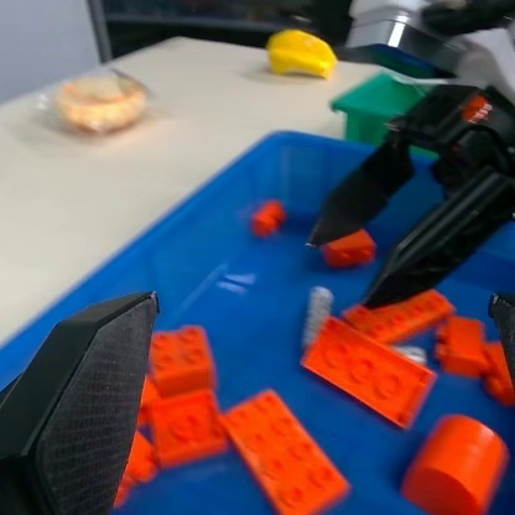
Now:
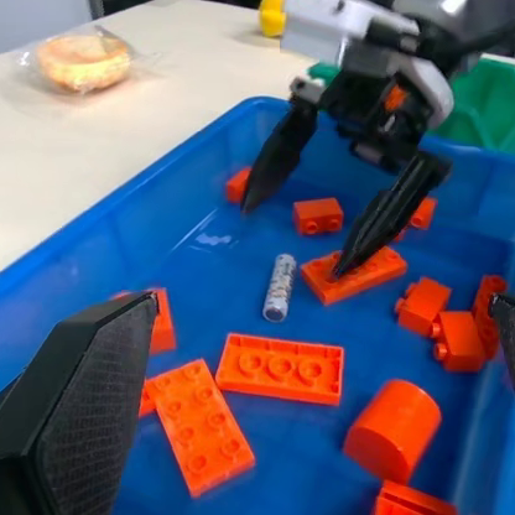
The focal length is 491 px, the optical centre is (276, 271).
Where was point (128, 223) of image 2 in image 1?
[161, 260]
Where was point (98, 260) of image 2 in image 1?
hidden
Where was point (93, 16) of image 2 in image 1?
[102, 60]
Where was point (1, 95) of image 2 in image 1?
[20, 138]
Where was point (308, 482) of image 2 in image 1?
out of view
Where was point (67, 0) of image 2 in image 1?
[78, 46]
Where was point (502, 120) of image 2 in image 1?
out of view
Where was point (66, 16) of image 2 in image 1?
[77, 61]
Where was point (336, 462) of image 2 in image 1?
[395, 505]
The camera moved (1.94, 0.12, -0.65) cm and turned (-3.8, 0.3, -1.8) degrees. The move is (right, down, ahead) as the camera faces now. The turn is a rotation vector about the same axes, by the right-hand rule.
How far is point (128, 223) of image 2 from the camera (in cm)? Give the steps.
Match in image 1: (161, 260)
Lens distortion: small
With the camera's turn undone = (161, 260) rotated by (3.8, -0.3, 1.8) degrees = (159, 224)
Disparity in x = 159 - 128 = 31 px
Pixels from centre = 159 - 276 = -117 px
Depth = (focal length * move right - pixels from centre * move ahead) / disparity = (491 * 1.94 - (-117) * (-0.65)) / 31 = (952.54 - 76.05) / 31 = 876.49 / 31 = 28.3 cm
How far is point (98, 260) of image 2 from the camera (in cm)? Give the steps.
Match in image 1: hidden, so can't triangulate
Depth ≈ 26.4 cm
